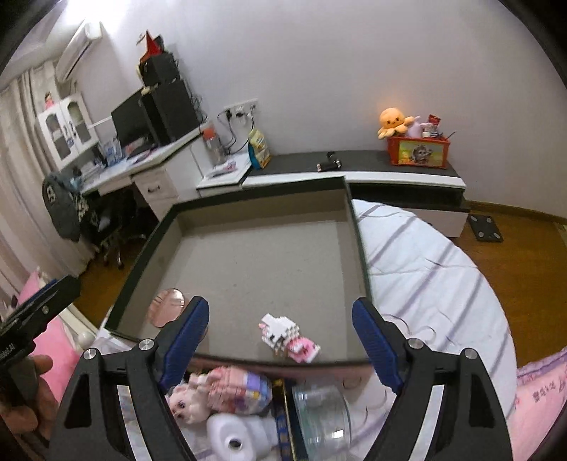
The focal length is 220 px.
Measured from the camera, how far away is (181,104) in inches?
40.58

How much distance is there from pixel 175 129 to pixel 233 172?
1.473 ft

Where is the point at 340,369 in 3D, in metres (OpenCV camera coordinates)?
(0.042, 0.087, 0.128)

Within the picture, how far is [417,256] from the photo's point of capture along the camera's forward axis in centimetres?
22.1

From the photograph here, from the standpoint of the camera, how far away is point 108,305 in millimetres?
1265

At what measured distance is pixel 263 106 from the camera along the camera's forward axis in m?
1.116

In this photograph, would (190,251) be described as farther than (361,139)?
No

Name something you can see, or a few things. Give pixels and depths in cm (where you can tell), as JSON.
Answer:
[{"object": "white bottle", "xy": [237, 440]}, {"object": "clear plastic container", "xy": [322, 415]}, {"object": "doll", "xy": [187, 400], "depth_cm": 13.7}, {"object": "pink block box", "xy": [237, 388], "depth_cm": 12.5}, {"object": "low cabinet", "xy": [389, 174], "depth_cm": 90.4}, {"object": "pink metal cup", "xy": [168, 306], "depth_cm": 18.9}]

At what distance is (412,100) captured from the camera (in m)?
0.837

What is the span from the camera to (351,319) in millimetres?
194

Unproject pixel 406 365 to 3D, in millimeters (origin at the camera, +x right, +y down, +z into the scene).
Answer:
(46, 44, 60)

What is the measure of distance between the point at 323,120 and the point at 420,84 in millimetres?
631

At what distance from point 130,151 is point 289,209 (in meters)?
1.951

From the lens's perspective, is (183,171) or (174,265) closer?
(174,265)

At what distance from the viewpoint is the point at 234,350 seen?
197 mm

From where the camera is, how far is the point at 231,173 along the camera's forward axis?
1181 mm

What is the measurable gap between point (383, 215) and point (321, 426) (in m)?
0.271

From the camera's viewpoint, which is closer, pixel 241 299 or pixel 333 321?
pixel 333 321
